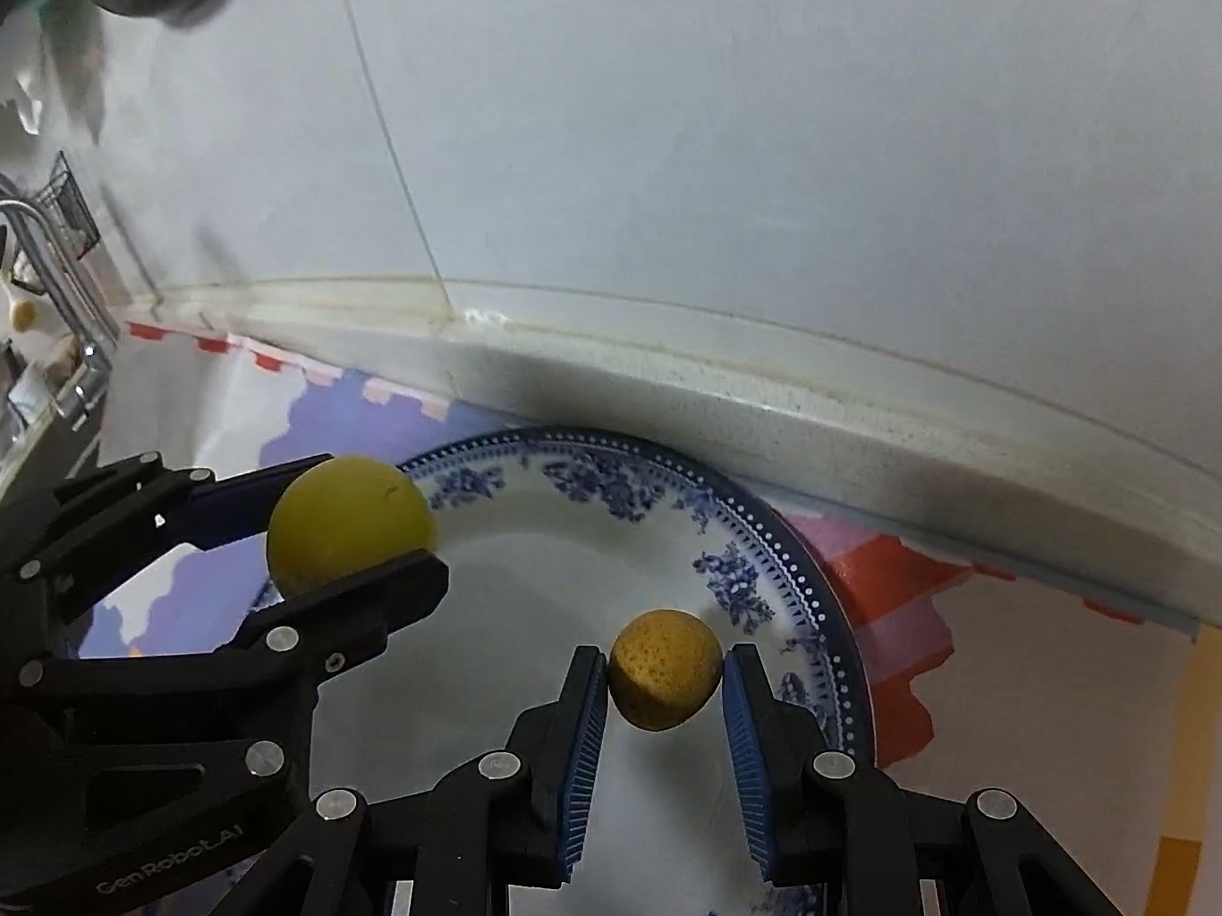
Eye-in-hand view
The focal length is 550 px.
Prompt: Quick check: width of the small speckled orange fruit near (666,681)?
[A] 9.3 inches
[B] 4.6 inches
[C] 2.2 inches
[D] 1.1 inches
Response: [D] 1.1 inches

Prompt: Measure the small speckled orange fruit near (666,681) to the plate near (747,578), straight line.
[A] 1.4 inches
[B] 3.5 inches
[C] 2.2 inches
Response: [C] 2.2 inches

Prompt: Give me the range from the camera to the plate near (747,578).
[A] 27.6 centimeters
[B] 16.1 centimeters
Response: [B] 16.1 centimeters

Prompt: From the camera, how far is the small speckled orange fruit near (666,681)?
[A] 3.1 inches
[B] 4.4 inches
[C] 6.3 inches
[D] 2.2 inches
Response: [B] 4.4 inches

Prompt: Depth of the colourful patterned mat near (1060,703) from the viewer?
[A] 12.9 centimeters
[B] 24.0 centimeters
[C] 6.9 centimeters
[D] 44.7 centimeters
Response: [A] 12.9 centimeters

